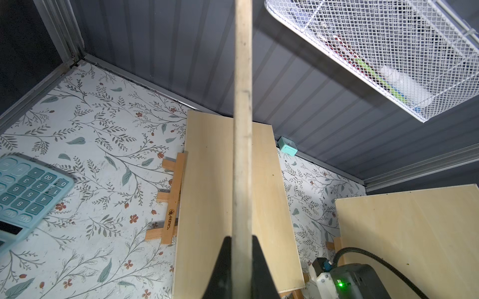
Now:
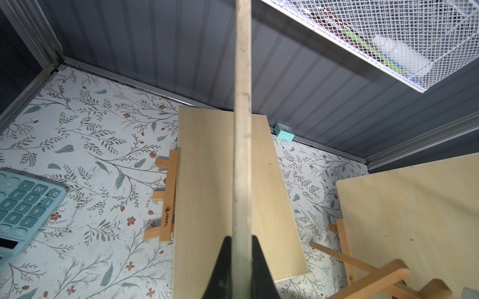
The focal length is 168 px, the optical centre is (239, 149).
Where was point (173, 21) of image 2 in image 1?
[195, 32]
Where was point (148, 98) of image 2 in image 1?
[161, 100]
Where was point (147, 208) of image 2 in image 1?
[150, 207]
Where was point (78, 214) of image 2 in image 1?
[83, 206]
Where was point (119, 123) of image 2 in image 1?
[131, 122]
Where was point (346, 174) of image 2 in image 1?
[344, 193]
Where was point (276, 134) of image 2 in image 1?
[280, 147]
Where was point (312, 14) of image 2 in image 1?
[329, 42]
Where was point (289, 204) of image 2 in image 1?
[289, 216]
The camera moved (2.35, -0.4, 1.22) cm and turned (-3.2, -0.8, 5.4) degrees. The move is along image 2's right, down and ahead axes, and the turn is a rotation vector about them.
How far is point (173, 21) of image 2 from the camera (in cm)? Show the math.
Match in image 1: (195, 32)
Lens distortion: small, but non-square pixels can throw off triangulation
Estimated depth ≈ 37.7 cm
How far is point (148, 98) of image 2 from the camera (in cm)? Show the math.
Match in image 1: (161, 100)
Lens distortion: small
Without the rotation = (161, 100) rotated by (3.2, 0.8, -5.4) degrees = (158, 98)
Shift in x = 158 - 148 = 10 px
Pixels from centre = 158 - 239 = -81 px
Depth = (focal length * move right - pixels from centre * move ahead) / shift = (168 * 2.35 - (-81) * 1.22) / 10 = (394.8 - (-98.82)) / 10 = 493.62 / 10 = 49.4 cm
